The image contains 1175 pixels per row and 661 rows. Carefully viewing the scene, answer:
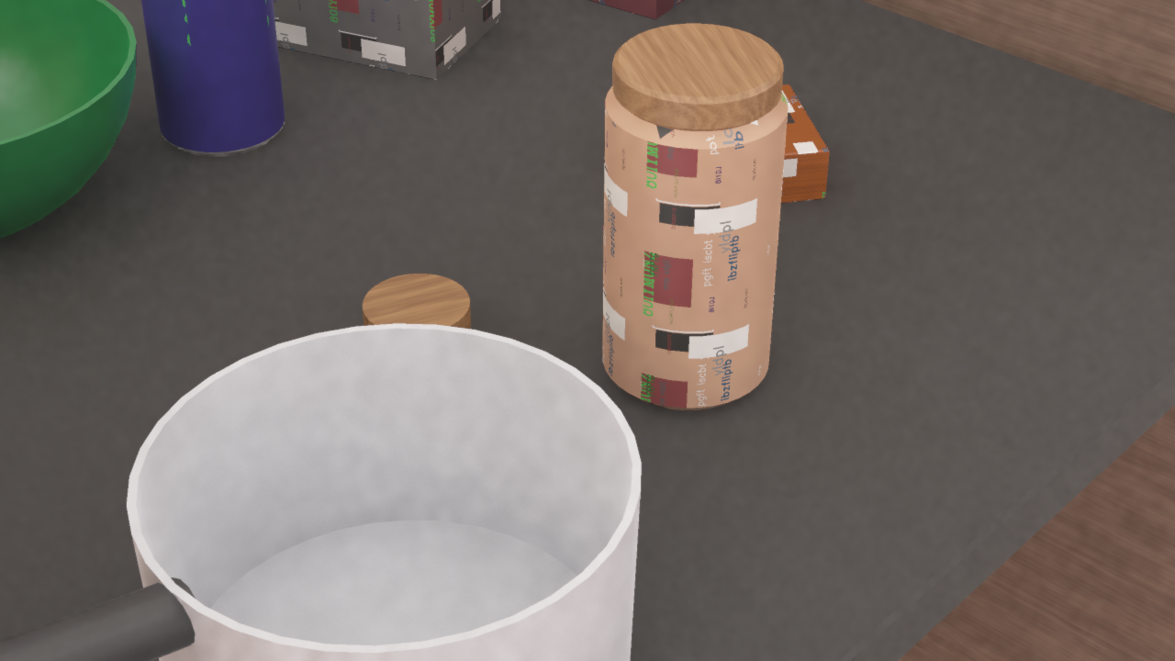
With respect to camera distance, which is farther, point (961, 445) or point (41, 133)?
point (41, 133)

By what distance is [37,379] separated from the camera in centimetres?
82.2

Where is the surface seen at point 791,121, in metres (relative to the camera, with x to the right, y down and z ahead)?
(0.104, -0.107, 0.956)

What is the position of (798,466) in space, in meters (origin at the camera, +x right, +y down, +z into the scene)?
(0.087, 0.056, 0.775)

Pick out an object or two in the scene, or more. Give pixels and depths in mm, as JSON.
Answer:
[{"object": "jar", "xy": [691, 214], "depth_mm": 742}]

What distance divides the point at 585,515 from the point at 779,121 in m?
0.176

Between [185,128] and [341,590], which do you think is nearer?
[341,590]

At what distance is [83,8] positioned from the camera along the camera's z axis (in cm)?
96.3

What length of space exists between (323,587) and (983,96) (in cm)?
51.3

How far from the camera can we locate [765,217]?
2.486 ft

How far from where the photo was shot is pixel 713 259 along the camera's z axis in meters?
0.755

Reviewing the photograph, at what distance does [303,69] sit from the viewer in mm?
1063

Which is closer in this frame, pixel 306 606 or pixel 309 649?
pixel 309 649

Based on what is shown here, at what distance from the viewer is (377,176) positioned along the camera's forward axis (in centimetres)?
96.6

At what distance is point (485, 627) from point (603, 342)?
27.0cm

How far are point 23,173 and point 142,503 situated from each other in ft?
0.923

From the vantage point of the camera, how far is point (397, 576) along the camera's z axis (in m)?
0.714

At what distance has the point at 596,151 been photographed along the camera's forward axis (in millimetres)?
988
